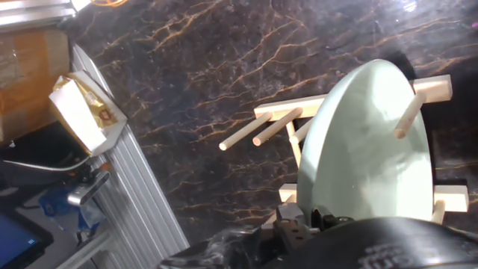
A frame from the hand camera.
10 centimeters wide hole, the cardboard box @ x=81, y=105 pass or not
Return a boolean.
true
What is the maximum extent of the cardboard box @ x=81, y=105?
13.7 centimeters
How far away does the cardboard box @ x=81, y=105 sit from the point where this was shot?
53.9 centimeters
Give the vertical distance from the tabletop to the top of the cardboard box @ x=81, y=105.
6.5 centimeters
